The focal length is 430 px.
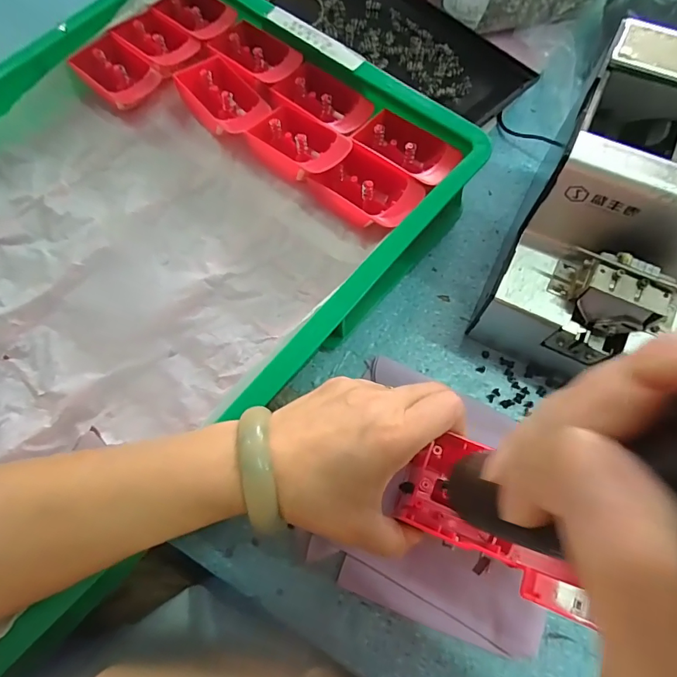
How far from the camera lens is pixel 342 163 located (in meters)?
0.327

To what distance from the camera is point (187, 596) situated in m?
0.364

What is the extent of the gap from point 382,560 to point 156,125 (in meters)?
0.407

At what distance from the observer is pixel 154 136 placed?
0.385 metres

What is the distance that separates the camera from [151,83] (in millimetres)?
364

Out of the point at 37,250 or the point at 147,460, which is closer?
the point at 147,460

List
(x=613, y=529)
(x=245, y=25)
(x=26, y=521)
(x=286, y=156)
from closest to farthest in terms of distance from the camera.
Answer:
1. (x=613, y=529)
2. (x=26, y=521)
3. (x=286, y=156)
4. (x=245, y=25)

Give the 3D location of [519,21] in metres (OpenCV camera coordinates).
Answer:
(0.185, -0.323, 0.438)

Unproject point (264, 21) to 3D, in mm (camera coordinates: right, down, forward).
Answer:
(-64, -275, 372)

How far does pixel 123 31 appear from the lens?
38.3 centimetres

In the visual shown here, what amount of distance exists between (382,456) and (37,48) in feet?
1.501

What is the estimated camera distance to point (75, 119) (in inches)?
15.12

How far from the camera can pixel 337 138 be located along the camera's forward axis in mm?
332

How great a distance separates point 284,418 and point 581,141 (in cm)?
22.3

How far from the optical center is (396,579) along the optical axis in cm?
29.3

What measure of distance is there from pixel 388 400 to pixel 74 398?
0.729ft

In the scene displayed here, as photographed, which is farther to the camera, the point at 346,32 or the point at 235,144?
the point at 346,32

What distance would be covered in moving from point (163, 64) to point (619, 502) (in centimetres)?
45.3

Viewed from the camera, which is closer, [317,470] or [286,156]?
[317,470]

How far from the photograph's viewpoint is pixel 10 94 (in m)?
0.369

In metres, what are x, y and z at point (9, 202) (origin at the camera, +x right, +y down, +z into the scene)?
(-0.275, -0.114, 0.359)

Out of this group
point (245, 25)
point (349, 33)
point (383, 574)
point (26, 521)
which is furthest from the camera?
point (349, 33)

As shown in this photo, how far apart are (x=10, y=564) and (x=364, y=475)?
17.0 cm
